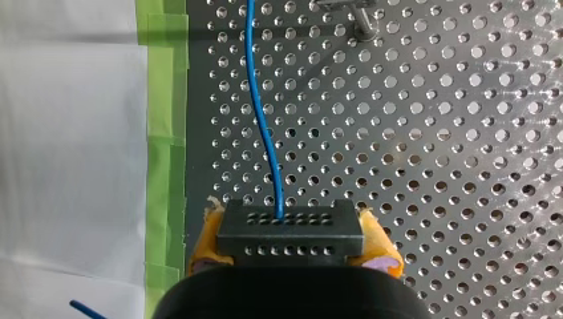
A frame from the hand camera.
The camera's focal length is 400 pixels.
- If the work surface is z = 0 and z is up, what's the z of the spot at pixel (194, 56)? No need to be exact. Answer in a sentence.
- Relative to the work surface, the height of the spot at pixel (194, 56) is 0.00 meters.
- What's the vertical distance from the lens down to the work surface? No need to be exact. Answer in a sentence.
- The camera is 0.33 meters above the work surface.
